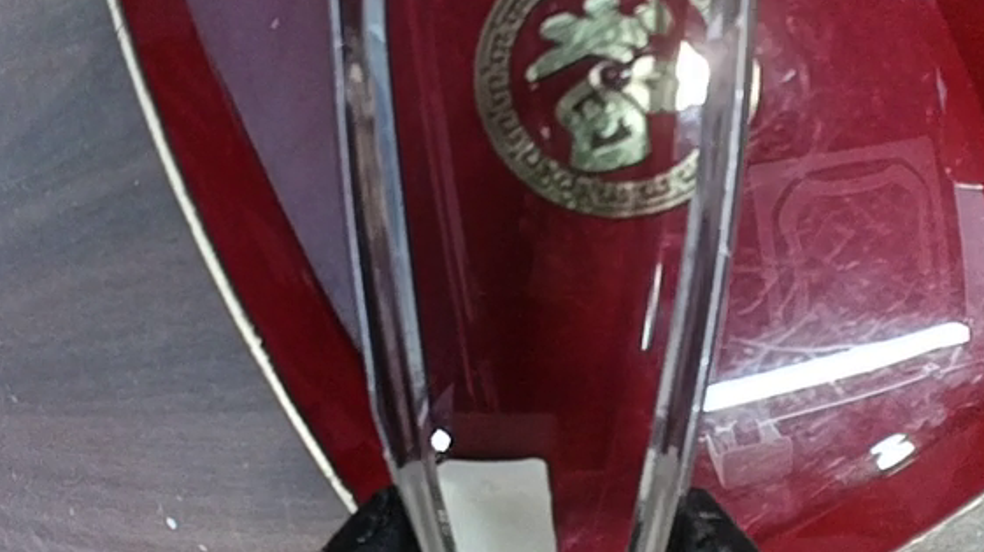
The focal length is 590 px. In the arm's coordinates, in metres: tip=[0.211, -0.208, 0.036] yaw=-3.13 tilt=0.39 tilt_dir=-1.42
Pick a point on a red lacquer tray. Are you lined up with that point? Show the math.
Red lacquer tray: at (898, 365)
Spot straight below the gripper: (544, 479)
Gap right in the image ≈ 0.078 m
Gap up in the image ≈ 0.018 m
Image right, in the arm's axes = (cos(yaw), sin(yaw)) = (cos(-3.13), sin(-3.13)) = (-1.000, -0.012)
Image up, in the arm's axes = (-sin(yaw), cos(yaw)) = (0.012, -1.000)
Move = gap right · image right + gap up · image up = 0.078 · (-1.000, -0.012) + 0.018 · (0.012, -1.000) = (-0.078, -0.019) m
Goal = tip + move = (0.211, -0.208) + (-0.078, -0.019) = (0.133, -0.227) m
Length of the move = √((-0.078)² + (-0.019)²) = 0.080 m
Lined up (within 0.02 m)? 0.080 ≥ 0.02, so no
